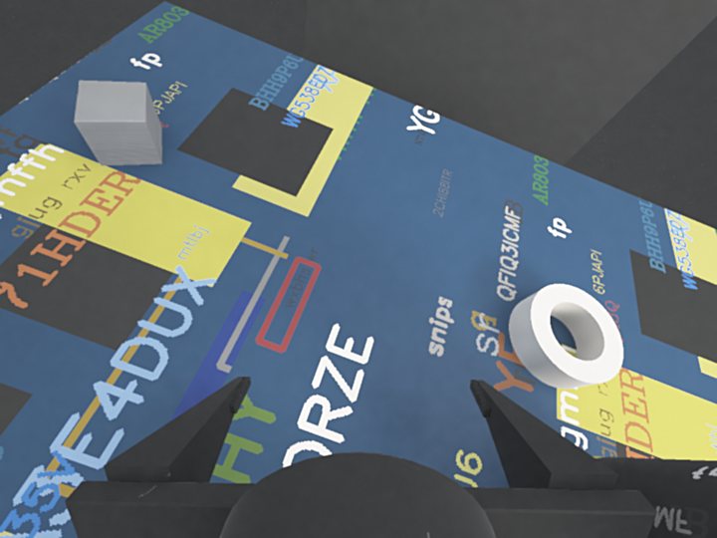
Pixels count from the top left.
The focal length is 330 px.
The z-distance from the camera to the block at pixel (119,123) is 6.3 in.
The camera's distance to point (680,110) comes out to 68.9 in.
A straight line from the block at pixel (119,123) to point (261,332) would be 4.8 in long.
The depth gap between point (194,301) and the farther point (665,279) is 3.0 in.
